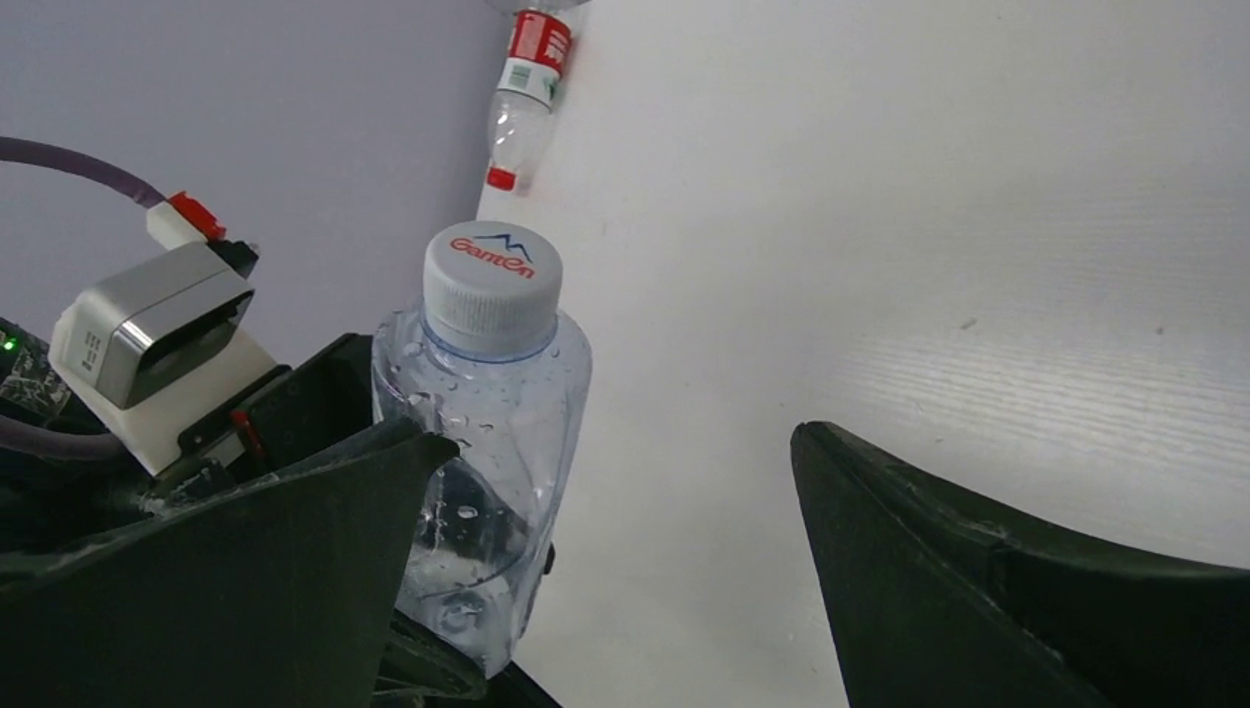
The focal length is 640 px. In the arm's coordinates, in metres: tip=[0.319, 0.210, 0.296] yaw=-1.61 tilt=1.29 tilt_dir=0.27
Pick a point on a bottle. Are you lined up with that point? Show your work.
Bottle: at (479, 428)
Spot straight below the gripper: (1005, 490)
Error right in the image ~ -0.016 m
Error up in the image ~ -0.002 m
Image right, in the arm's axes = (cos(yaw), sin(yaw)) = (cos(-1.61), sin(-1.61)) = (-0.039, -0.999)
Image up, in the arm's axes = (-sin(yaw), cos(yaw)) = (0.999, -0.039)
Move = error right * image right + error up * image up = -0.016 * (-0.039, -0.999) + (-0.002) * (0.999, -0.039) = (-0.001, 0.016) m
Target = tip + move = (0.319, 0.210) + (-0.001, 0.016) = (0.318, 0.226) m
Length of the move = sqrt((-0.001)**2 + 0.016**2) = 0.016 m
Lined up (within 0.02 m)? 0.016 < 0.02, so yes
